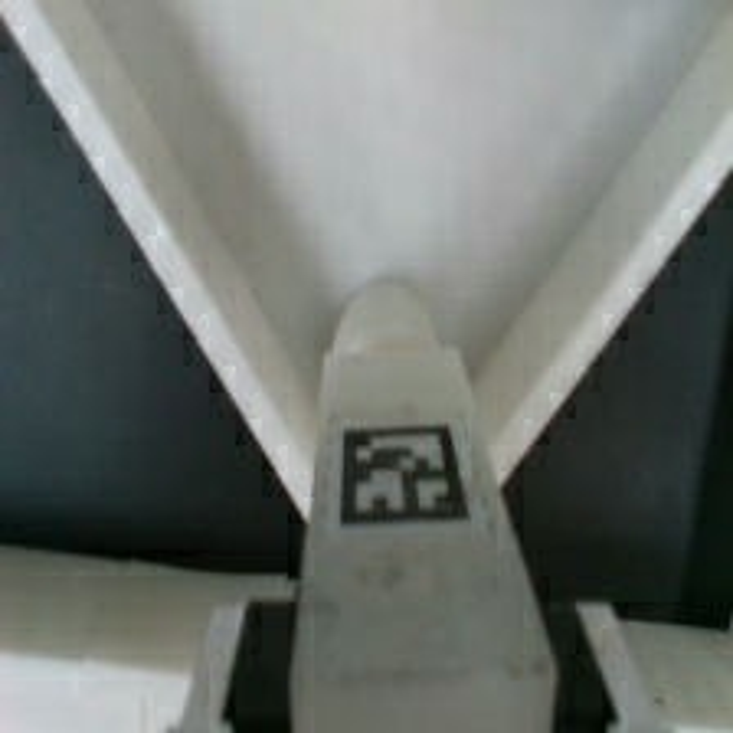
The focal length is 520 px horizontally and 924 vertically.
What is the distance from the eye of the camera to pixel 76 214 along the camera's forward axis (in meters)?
0.146

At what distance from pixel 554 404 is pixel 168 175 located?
0.108 metres

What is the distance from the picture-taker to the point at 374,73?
0.140 metres

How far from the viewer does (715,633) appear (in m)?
0.170

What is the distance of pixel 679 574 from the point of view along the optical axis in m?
0.170

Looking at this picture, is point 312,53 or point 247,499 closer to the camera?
point 312,53

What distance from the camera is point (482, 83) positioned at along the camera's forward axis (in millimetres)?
140

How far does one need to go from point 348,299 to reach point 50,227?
0.278ft

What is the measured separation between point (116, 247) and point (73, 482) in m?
0.046

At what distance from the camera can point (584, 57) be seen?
0.458ft

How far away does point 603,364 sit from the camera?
0.516ft

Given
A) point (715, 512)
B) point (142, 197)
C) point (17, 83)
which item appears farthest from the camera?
point (715, 512)

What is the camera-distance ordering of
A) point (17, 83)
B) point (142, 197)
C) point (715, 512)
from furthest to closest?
point (715, 512) → point (17, 83) → point (142, 197)

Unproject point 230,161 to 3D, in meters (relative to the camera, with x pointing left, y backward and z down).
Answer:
(0.039, -0.144, -0.031)

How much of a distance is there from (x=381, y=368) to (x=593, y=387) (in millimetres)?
86

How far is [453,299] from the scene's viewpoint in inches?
5.95

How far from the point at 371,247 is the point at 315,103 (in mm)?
27

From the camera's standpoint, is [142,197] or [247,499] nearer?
[142,197]

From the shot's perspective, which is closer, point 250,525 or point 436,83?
point 436,83

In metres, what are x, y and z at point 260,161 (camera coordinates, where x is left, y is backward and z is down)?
(0.031, -0.144, -0.031)

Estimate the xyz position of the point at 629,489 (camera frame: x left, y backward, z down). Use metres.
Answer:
(-0.082, -0.165, 0.023)

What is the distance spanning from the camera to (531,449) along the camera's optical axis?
163mm
